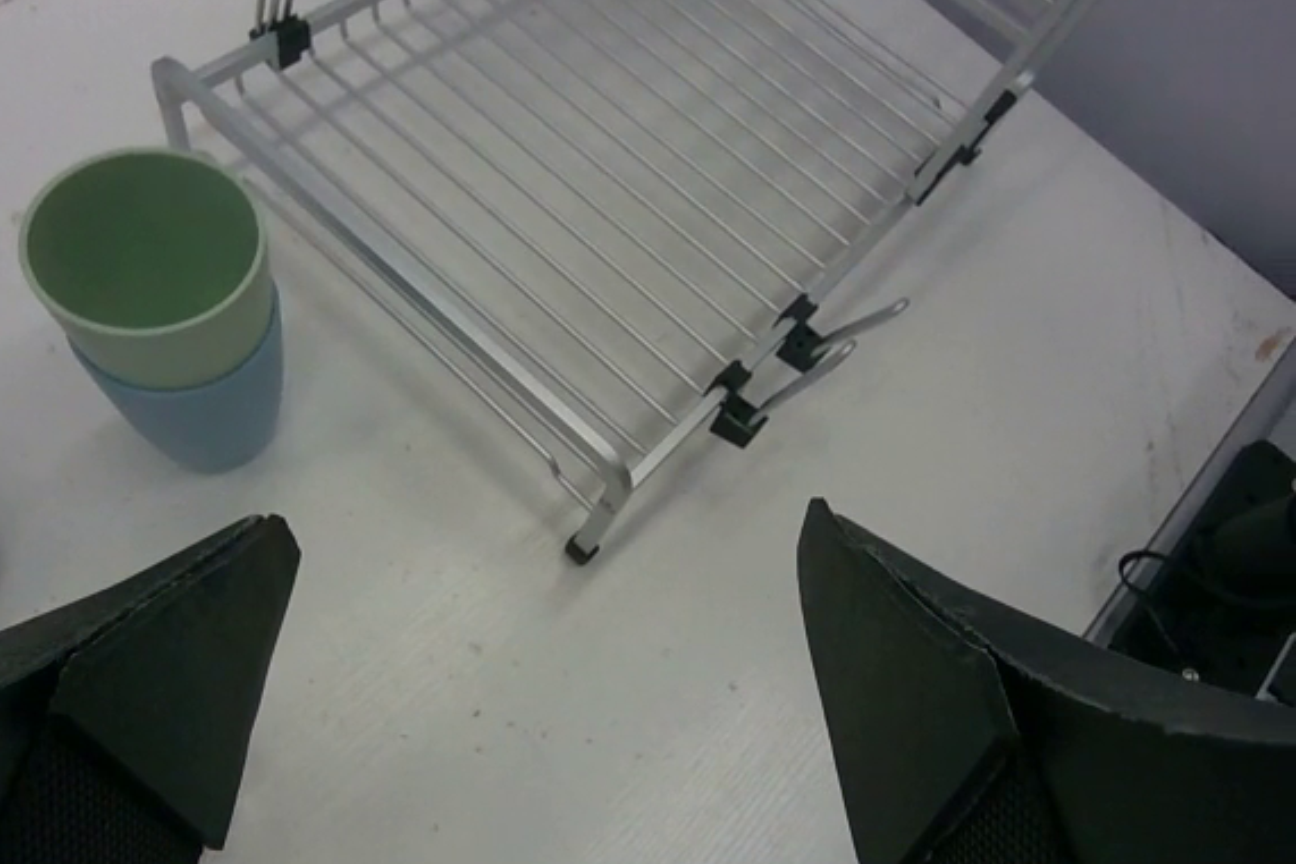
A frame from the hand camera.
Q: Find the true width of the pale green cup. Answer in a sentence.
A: The real width of the pale green cup is roughly 78 millimeters.
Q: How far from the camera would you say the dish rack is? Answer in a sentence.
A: Measured from the camera, the dish rack is 561 millimeters away.
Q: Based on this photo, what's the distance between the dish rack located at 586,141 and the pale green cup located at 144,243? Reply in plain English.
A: Straight-line distance, the dish rack located at 586,141 to the pale green cup located at 144,243: 298 millimeters.
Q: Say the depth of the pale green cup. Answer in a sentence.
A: The distance from the camera to the pale green cup is 346 millimeters.
